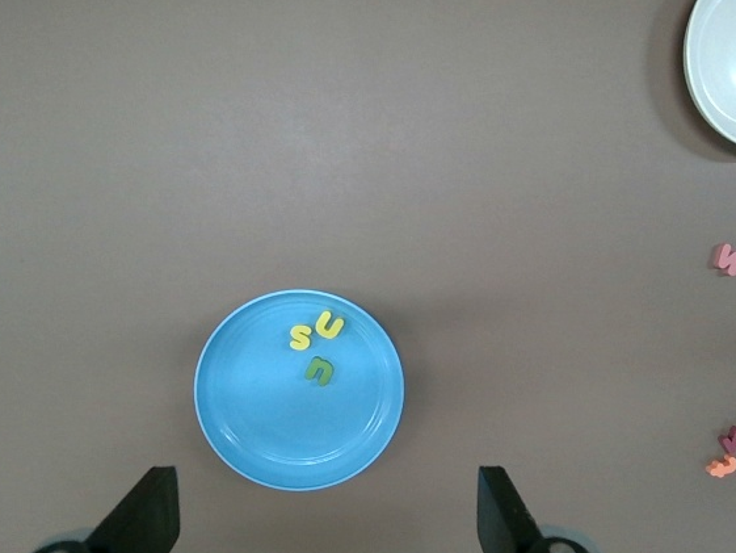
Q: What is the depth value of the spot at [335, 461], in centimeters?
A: 50.2 centimeters
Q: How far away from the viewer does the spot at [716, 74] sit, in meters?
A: 0.496 meters
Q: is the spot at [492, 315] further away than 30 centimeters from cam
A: Yes
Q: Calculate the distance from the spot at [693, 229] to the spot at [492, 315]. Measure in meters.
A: 0.224 meters
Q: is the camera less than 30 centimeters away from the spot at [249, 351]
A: No
